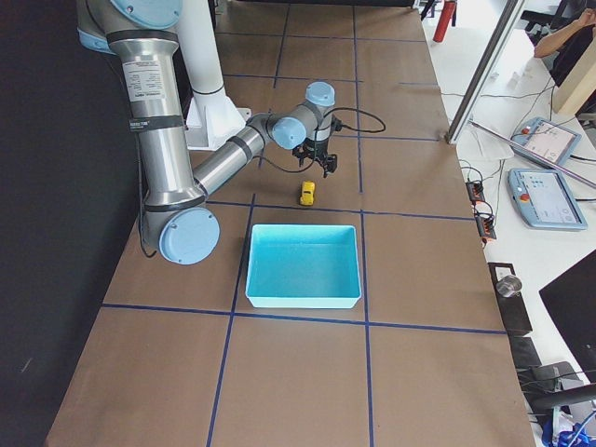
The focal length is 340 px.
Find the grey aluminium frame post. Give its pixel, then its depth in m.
(508, 15), 1.028 m
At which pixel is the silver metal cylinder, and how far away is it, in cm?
(510, 285), 109.0 cm
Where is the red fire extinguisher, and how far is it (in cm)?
(447, 14), 195.6 cm
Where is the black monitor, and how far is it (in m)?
(570, 298), 0.906 m
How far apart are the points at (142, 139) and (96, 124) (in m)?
0.58
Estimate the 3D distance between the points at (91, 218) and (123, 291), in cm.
25.9
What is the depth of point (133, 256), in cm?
112.9
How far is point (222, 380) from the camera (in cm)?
92.0
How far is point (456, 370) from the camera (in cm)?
93.5
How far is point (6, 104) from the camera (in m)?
0.73
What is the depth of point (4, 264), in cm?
77.2
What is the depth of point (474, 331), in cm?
99.5
